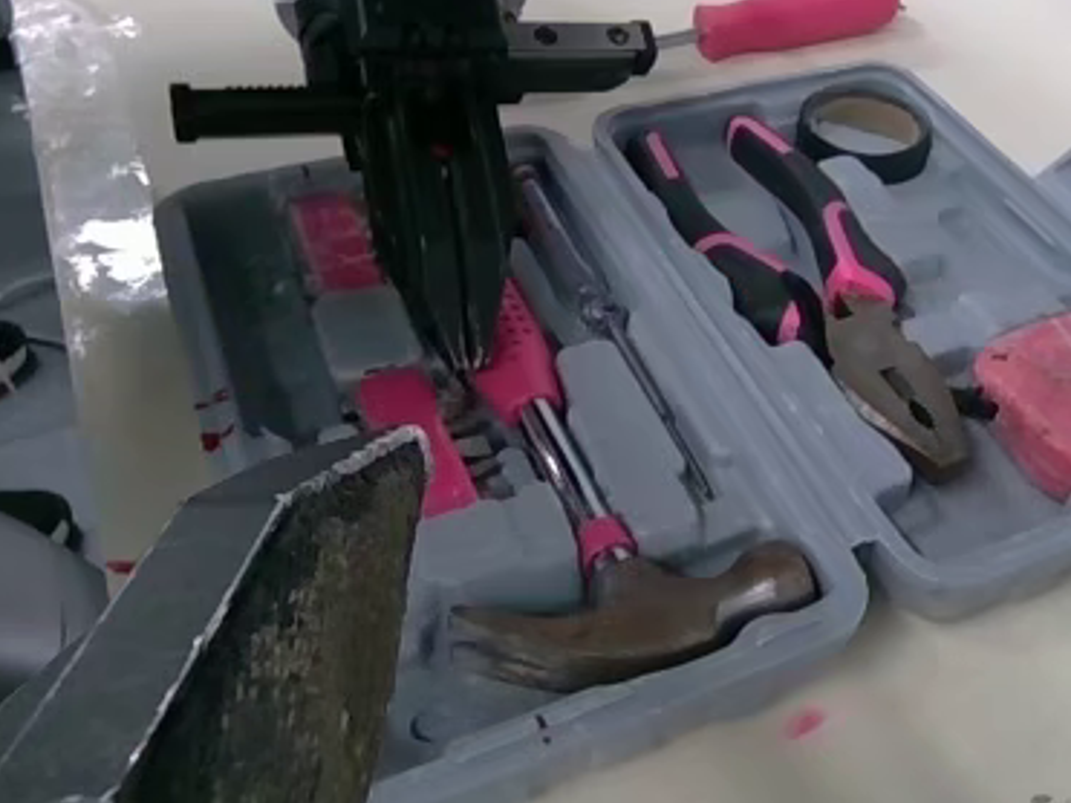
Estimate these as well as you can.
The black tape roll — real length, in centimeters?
roughly 4.3 centimetres
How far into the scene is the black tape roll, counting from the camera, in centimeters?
roughly 37.1 centimetres
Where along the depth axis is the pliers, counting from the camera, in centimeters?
roughly 28.3 centimetres
